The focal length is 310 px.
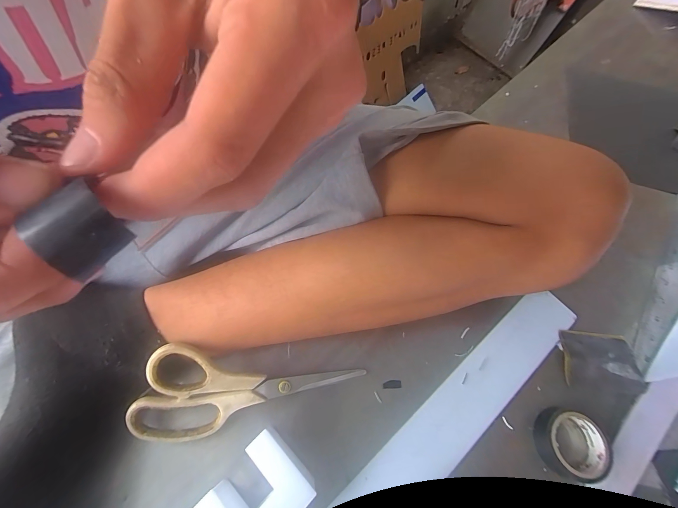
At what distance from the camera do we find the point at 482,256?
0.24m

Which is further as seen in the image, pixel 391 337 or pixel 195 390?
pixel 391 337

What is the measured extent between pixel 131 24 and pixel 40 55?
0.372 ft

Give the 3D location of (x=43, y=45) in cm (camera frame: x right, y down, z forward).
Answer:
(-13.5, -9.5, 14.3)

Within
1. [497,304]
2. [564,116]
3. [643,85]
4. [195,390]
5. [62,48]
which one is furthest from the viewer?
[643,85]

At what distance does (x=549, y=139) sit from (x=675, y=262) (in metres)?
0.27

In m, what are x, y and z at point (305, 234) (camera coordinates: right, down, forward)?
(-0.030, -0.018, 0.275)

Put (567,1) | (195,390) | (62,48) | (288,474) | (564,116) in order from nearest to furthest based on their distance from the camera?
1. (62,48)
2. (288,474)
3. (195,390)
4. (564,116)
5. (567,1)

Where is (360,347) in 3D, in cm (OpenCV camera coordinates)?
(2.0, 9.0, 30.1)

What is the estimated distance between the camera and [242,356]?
0.29 meters

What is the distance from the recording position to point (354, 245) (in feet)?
0.80

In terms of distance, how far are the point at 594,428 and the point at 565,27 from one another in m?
2.05

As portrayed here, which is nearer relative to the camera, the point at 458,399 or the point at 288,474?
the point at 288,474

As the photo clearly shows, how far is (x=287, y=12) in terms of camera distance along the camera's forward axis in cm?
6.8

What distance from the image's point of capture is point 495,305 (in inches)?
13.06

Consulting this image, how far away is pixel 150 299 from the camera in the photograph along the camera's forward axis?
26.4 cm

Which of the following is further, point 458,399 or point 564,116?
point 564,116

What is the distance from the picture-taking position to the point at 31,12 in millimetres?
132

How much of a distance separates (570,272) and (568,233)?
3.5 cm

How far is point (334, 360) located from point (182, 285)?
5.93 inches

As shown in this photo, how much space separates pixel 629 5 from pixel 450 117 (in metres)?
0.77

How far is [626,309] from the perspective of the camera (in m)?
0.34

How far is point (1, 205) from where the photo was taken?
72mm
